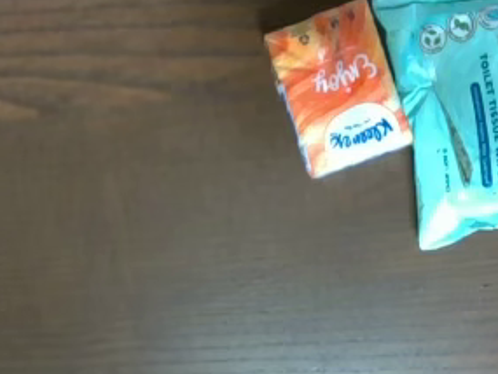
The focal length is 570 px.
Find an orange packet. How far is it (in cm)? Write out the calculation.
Pixel: (336, 83)
Opposite edges: (313, 16), (364, 159)
Size in pixels = √((364 - 313)² + (159 - 16)²) = 152 px
Physical size ≈ 7.4 cm
Depth = focal length × physical size / size in pixels = 570 × 7.4 / 152 = 27.8 cm
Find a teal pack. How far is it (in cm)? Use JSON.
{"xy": [495, 170], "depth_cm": 25.8}
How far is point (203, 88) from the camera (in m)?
0.306
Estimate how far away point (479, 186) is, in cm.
26.2
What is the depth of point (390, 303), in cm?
30.3
